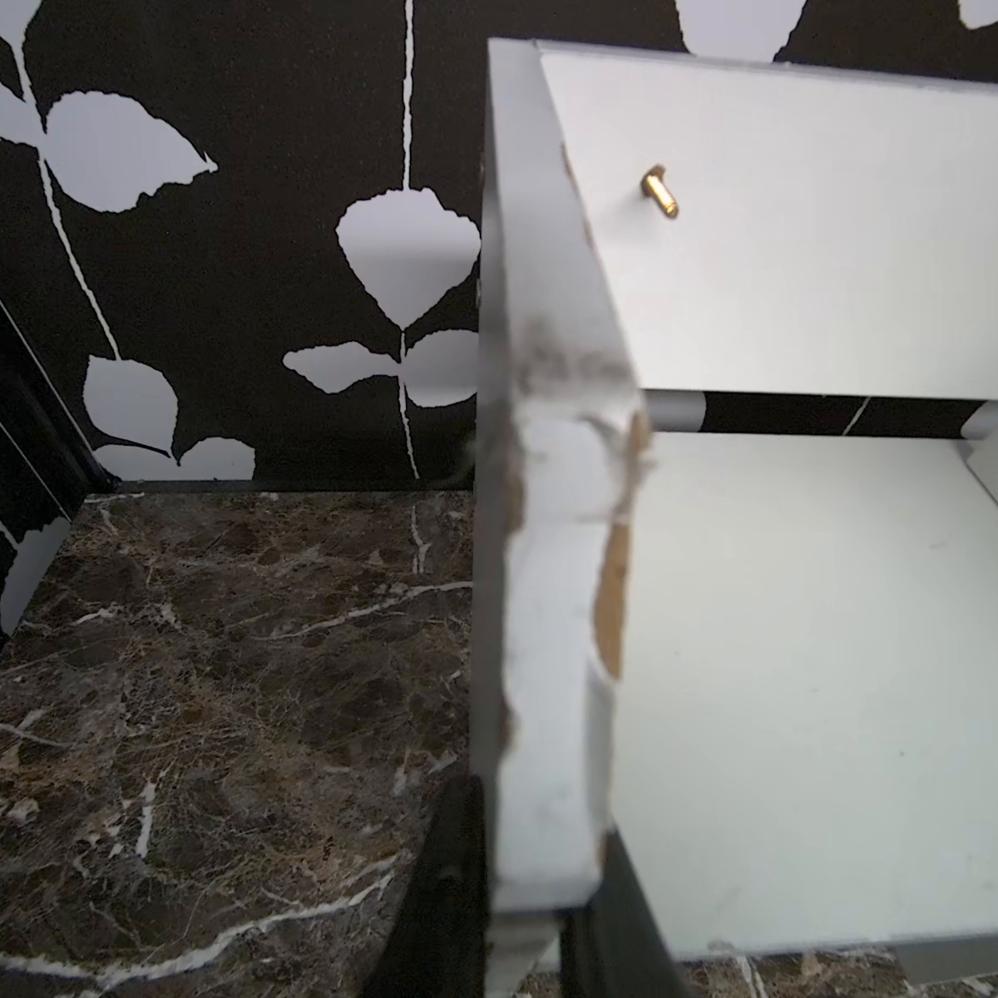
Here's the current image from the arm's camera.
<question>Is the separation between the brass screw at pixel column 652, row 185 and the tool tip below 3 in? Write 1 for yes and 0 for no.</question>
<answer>0</answer>
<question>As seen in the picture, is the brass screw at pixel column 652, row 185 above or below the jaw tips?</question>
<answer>above</answer>
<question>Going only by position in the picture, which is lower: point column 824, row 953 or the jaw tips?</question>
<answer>point column 824, row 953</answer>
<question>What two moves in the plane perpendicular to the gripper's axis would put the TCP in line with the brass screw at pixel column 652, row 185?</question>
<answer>right by 1.3 in; up by 3.4 in</answer>
